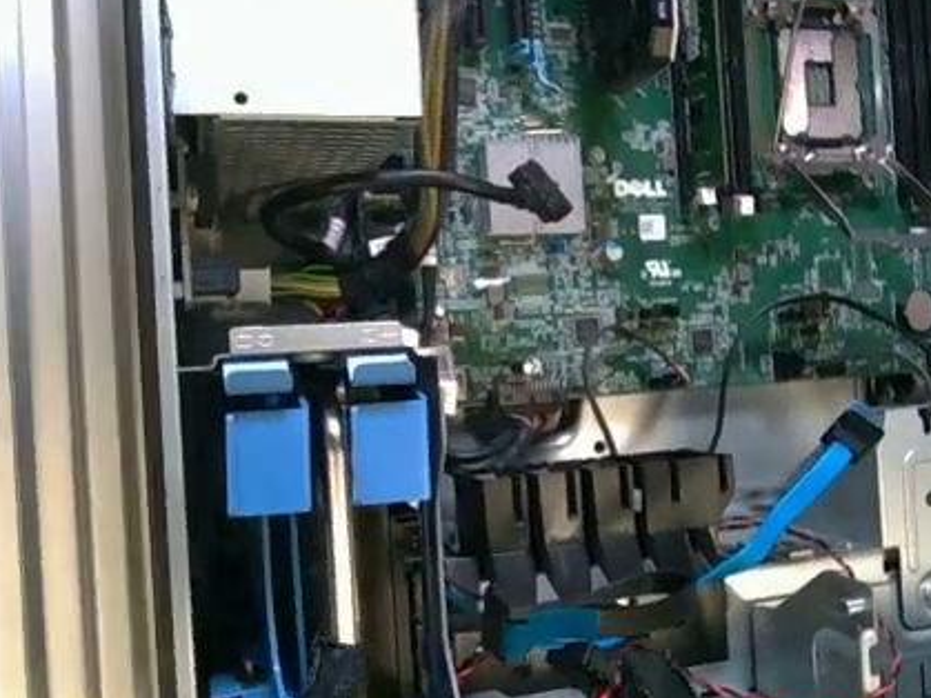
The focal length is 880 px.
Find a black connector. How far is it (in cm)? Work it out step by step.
Position in the image: (538, 190)
Opposite edges: (516, 168), (559, 218)
Size in pixels = sqrt((559 - 516)^2 + (218 - 168)^2) = 66 px
True size ≈ 2.4 cm
Depth = focal length * true size / size in pixels = 880 * 2.4 / 66 = 32.0 cm
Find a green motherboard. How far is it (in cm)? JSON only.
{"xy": [656, 256], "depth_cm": 40.5}
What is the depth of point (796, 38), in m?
0.425
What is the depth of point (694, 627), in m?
0.313
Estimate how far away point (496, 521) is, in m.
0.302
